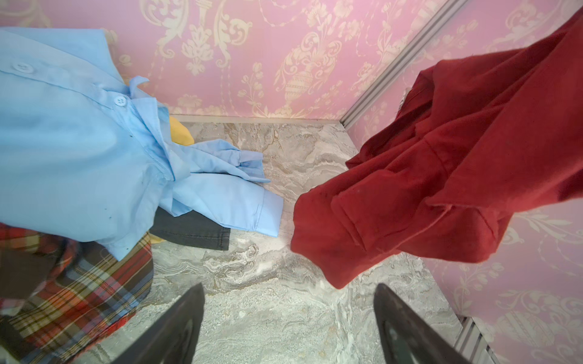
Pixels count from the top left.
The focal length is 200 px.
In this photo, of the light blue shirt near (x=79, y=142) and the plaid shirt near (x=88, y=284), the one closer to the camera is the light blue shirt.
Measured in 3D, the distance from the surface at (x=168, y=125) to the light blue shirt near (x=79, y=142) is 0.165 metres.
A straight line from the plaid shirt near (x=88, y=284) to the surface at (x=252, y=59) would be 0.449 metres long.
